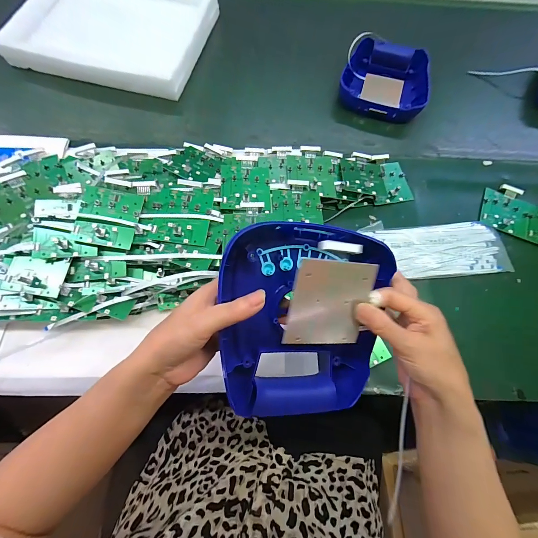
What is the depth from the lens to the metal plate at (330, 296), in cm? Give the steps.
Opposite edges: (282, 343), (377, 265)
True span across the line of sight ≈ 10.9 cm
Span in the image = √((377 − 282)² + (343 − 265)²) = 123 px
Focal length ≈ 290 px
Distance = focal length × true span ÷ span in the image = 290 × 10.9 ÷ 123 = 25.7 cm
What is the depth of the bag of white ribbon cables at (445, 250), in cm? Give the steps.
Opposite edges: (359, 232), (496, 232)
True span across the line of sight ≈ 21.9 cm
Span in the image = 496 − 359 = 137 px
Distance = focal length × true span ÷ span in the image = 290 × 21.9 ÷ 137 = 46.4 cm
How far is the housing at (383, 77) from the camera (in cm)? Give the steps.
Opposite edges: (341, 73), (428, 99)
True span across the line of sight ≈ 18.8 cm
Span in the image = √((428 − 341)² + (99 − 73)²) = 91 px
Distance = focal length × true span ÷ span in the image = 290 × 18.8 ÷ 91 = 59.9 cm
